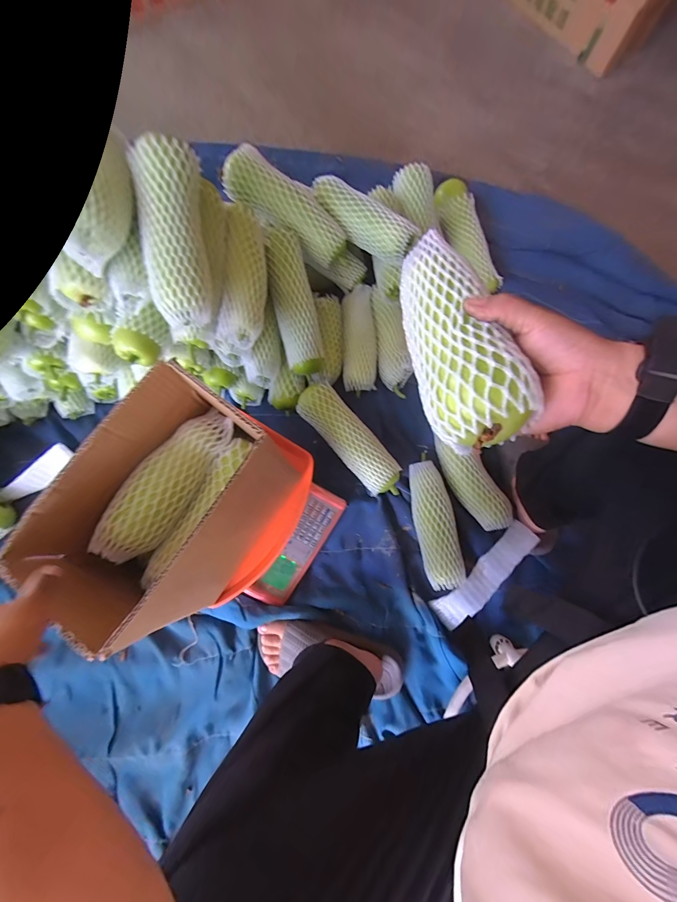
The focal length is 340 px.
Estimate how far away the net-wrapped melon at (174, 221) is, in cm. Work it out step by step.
Endpoints: (158, 133), (189, 333)
Physical size ~ 27.3 cm
Size in the image = sqrt((189 - 158)**2 + (333 - 133)**2) = 202 px
Distance = focal length * physical size / size in the image = 340 * 27.3 / 202 = 46.0 cm
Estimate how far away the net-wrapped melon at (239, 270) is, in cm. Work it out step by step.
Endpoints: (250, 209), (236, 355)
Physical size ~ 23.5 cm
Size in the image = sqrt((250 - 236)**2 + (355 - 209)**2) = 147 px
Distance = focal length * physical size / size in the image = 340 * 23.5 / 147 = 54.4 cm
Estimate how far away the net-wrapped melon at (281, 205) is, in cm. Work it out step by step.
Endpoints: (226, 160), (344, 249)
Physical size ~ 25.6 cm
Size in the image = sqrt((344 - 226)**2 + (249 - 160)**2) = 148 px
Distance = focal length * physical size / size in the image = 340 * 25.6 / 148 = 58.8 cm
